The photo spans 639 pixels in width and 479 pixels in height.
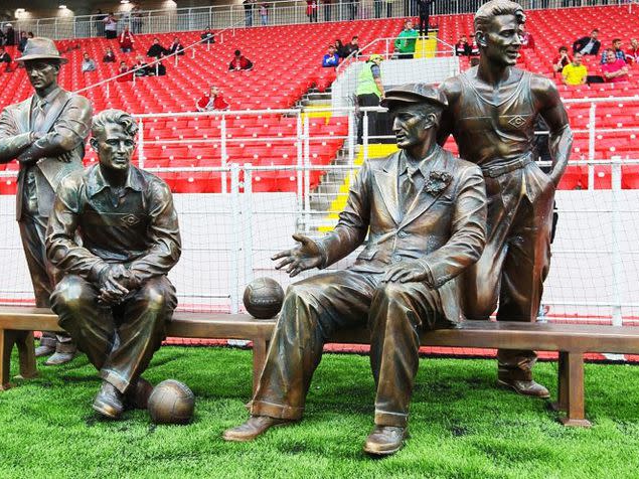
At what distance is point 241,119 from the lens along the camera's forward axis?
13.7 meters

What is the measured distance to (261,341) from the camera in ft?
13.7

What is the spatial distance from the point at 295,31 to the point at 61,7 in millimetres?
11729

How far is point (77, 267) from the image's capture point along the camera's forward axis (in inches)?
162

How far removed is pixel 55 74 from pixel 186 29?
23012mm

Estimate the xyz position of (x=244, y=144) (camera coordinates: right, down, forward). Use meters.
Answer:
(-1.24, -1.56, 12.05)

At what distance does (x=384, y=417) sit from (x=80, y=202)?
215 cm

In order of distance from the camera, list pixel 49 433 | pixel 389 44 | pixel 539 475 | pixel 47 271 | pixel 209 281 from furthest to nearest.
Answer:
pixel 389 44 → pixel 209 281 → pixel 47 271 → pixel 49 433 → pixel 539 475

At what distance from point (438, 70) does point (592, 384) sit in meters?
10.9

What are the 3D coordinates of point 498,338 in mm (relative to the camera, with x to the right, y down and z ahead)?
(914, 506, 3779)

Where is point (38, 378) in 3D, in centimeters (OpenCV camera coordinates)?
(-190, 94, 494)

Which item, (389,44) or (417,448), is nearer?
(417,448)

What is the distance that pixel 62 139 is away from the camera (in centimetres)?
492

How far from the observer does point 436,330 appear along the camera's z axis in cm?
383

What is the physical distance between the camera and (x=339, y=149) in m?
11.3

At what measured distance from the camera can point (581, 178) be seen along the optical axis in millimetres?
9517

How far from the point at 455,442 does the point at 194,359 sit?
8.43 ft

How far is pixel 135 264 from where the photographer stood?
13.5 ft

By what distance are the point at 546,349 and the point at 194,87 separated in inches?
577

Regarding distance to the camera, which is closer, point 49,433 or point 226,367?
point 49,433

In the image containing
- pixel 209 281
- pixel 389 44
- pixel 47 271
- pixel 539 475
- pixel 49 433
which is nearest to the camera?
pixel 539 475

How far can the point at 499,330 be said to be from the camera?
3.80 metres
